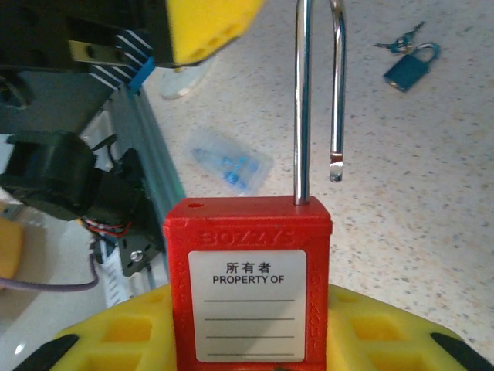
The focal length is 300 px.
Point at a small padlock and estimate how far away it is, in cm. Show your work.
Pixel: (411, 69)
Opposite edges: (391, 85), (437, 44)
Apparent size = √((437 - 391)² + (85 - 44)²) = 62 px
Real size ≈ 4.7 cm
Depth = focal length × real size / apparent size = 300 × 4.7 / 62 = 22.7 cm
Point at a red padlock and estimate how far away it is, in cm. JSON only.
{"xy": [249, 256], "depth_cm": 6.8}
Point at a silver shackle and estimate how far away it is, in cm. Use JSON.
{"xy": [306, 11], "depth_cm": 7.1}
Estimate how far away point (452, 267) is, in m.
0.188
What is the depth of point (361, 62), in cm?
28.3
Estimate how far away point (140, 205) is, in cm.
39.7
